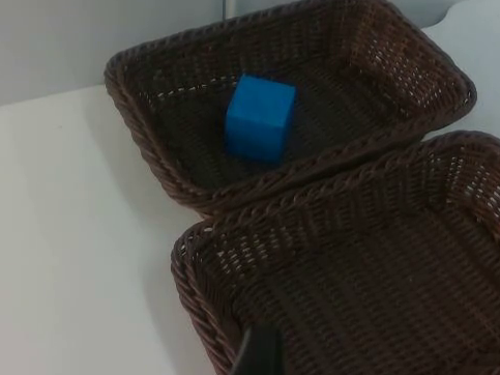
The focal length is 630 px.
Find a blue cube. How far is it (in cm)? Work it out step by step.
Location: (259, 117)
Edges: (248, 159), (267, 79)
Apparent span = sqrt((267 - 248)^2 + (159 - 79)^2) = 82 px
Physical span: about 7.1 cm
Distance from the camera = focal length * physical span / apparent span = 630 * 7.1 / 82 = 54.5 cm
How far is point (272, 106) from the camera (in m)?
0.533
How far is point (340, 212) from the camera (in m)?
0.505
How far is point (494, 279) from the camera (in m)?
0.507
